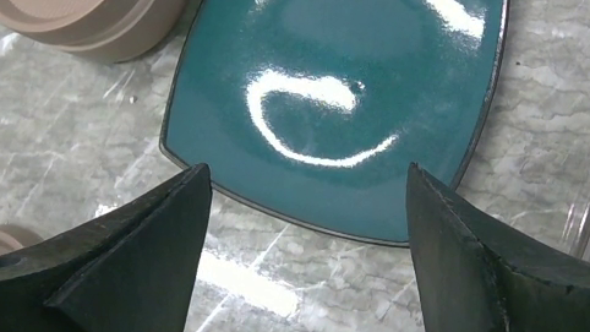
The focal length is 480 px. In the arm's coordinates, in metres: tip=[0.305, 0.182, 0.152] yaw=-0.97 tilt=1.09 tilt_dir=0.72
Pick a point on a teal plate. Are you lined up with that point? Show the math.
Teal plate: at (342, 55)
Spot straight below the gripper: (365, 194)
Offset right in the image ≈ -0.013 m
Offset up in the image ≈ 0.082 m
Image right, in the arm's axes = (cos(yaw), sin(yaw)) = (cos(-0.97), sin(-0.97)) = (0.565, -0.825)
Image up, in the arm's axes = (-sin(yaw), cos(yaw)) = (0.825, 0.565)
Move = offset right · image right + offset up · image up = -0.013 · (0.565, -0.825) + 0.082 · (0.825, 0.565) = (0.060, 0.057) m
New position = tip + move = (0.305, 0.182) + (0.060, 0.057) = (0.365, 0.239) m
Distance to move = √(0.060² + 0.057²) = 0.083 m
Lined up (within 0.02 m)? 0.083 ≥ 0.02, so no
